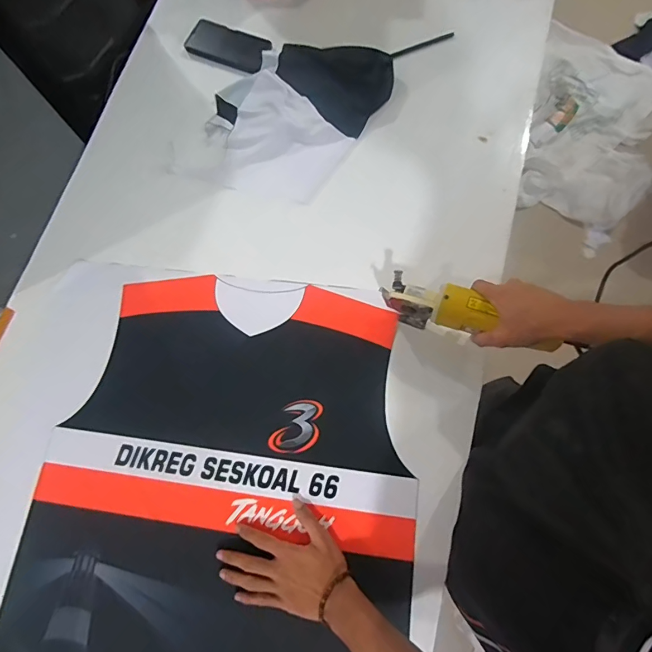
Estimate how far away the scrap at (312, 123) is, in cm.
78.7
